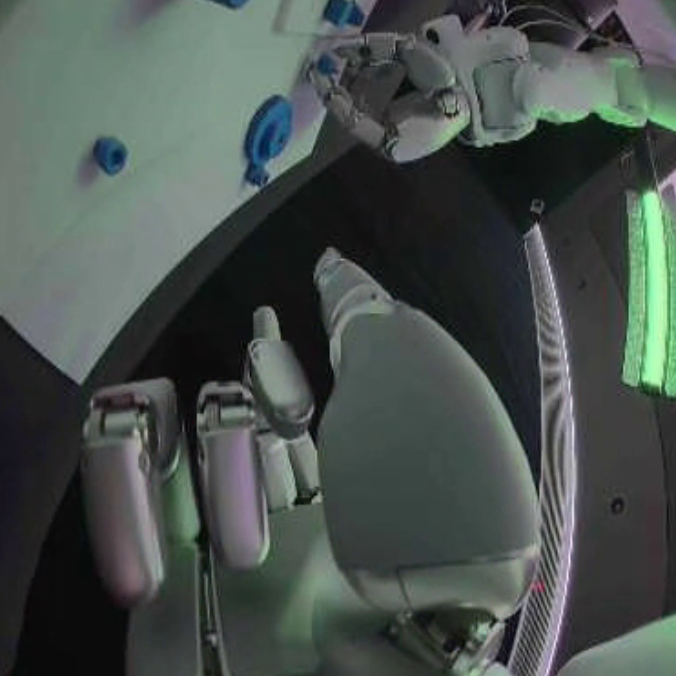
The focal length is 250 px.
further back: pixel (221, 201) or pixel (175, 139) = pixel (221, 201)
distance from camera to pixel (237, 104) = 15.3 centimeters
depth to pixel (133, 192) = 11.2 centimeters
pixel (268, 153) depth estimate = 21.4 centimeters
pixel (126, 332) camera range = 18.5 centimeters
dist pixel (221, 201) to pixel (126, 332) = 14.1 centimeters
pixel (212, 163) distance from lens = 17.2 centimeters
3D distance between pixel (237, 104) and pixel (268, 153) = 6.2 centimeters
